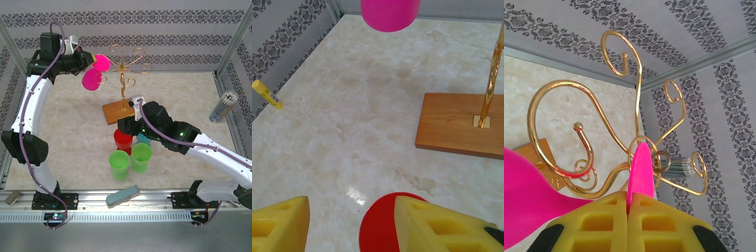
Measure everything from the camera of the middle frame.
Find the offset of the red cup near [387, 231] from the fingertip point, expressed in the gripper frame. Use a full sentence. I can touch the red cup near [387, 231] with my fingertips by moving 3.6 centimetres to the right, 10.8 centimetres down and 7.0 centimetres forward.
